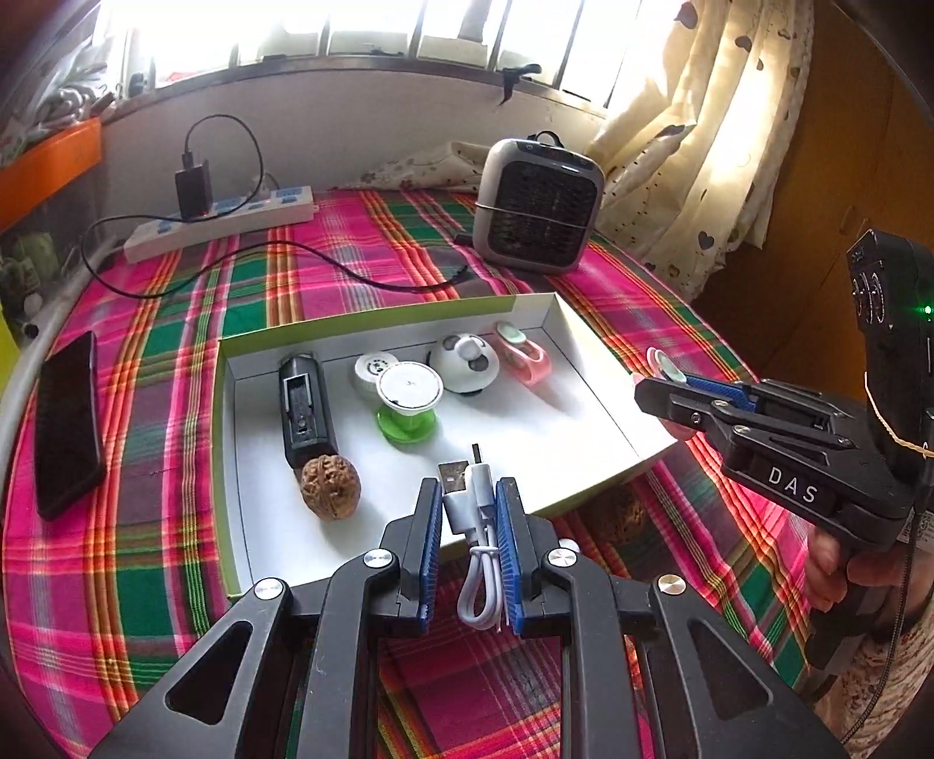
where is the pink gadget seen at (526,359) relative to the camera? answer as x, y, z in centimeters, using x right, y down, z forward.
[3.9, -2.4, 22.9]
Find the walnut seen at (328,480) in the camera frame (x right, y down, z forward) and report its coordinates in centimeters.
[-6.0, 3.6, 14.6]
